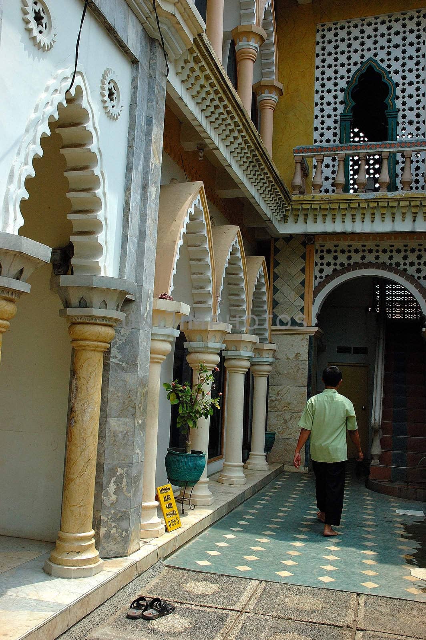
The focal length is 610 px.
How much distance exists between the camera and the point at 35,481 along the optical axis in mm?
4516

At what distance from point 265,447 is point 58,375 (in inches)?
223

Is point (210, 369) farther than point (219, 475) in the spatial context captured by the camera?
No

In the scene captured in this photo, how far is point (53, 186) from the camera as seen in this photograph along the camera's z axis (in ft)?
15.2

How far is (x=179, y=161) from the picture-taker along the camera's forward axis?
641 cm

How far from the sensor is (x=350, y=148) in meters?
9.13

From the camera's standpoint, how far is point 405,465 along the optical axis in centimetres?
900

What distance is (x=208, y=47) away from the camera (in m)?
5.00

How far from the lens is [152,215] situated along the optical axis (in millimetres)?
4457

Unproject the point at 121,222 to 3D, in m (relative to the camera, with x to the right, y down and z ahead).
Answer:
(-0.62, -0.67, 4.17)

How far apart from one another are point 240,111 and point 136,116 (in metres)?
2.11

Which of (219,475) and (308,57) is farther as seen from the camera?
(308,57)

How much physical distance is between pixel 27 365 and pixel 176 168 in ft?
9.24

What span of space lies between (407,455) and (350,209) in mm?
3777

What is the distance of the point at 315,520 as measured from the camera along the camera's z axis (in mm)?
6289

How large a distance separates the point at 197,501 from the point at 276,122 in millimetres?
6863

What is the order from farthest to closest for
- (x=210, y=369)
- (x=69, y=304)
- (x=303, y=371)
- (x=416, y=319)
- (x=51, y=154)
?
(x=416, y=319) → (x=303, y=371) → (x=210, y=369) → (x=51, y=154) → (x=69, y=304)

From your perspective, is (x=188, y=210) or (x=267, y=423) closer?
(x=188, y=210)

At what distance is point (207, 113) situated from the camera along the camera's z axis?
5680mm

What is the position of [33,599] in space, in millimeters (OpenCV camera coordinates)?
(-936, 1459, 3193)

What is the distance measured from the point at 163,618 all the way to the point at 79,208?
2.51 metres

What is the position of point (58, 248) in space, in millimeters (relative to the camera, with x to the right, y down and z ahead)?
(-1185, -551, 4684)

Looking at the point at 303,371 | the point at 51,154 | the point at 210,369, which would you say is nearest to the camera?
the point at 51,154
